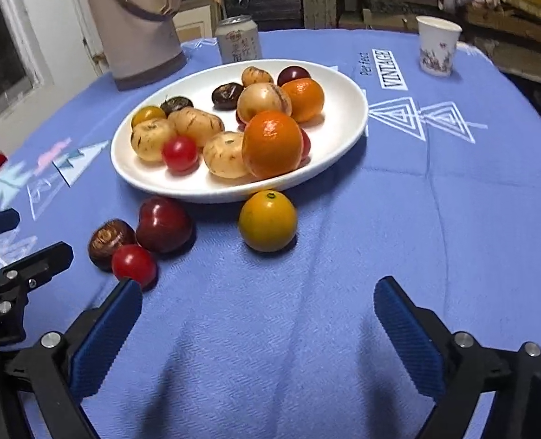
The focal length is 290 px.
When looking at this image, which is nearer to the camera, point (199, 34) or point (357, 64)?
point (357, 64)

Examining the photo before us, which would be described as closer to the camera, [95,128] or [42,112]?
[95,128]

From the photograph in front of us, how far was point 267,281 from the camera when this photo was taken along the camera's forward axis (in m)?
0.178

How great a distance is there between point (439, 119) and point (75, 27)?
1688mm

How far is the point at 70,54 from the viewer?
41.01 inches

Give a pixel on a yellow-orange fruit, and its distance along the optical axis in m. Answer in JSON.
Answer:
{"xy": [267, 221], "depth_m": 0.171}

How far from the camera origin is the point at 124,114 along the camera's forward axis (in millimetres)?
380

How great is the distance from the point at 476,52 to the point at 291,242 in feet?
1.907

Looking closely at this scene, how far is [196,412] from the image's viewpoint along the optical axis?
0.415ft

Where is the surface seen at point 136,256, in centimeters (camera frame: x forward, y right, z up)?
(17.1, -8.7, -2.5)

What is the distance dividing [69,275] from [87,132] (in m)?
0.284

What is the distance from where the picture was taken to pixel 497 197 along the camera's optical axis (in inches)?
7.37

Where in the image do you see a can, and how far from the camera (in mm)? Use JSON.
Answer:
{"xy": [238, 39], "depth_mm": 354}

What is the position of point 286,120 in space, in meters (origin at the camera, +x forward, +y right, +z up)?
(0.176, 0.011, 0.063)

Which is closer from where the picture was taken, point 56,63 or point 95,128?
point 95,128

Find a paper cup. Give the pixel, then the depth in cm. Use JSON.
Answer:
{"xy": [438, 46], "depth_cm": 30.6}

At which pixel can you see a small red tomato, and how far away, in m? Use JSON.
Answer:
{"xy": [134, 265], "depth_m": 0.168}

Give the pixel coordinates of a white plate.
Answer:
(348, 127)

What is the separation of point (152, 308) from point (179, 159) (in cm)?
12.5

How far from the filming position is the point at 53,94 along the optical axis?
1036mm

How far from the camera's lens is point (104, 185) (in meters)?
0.267

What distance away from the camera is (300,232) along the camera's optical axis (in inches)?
7.83

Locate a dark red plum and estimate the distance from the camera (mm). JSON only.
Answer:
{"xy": [164, 225], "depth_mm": 178}
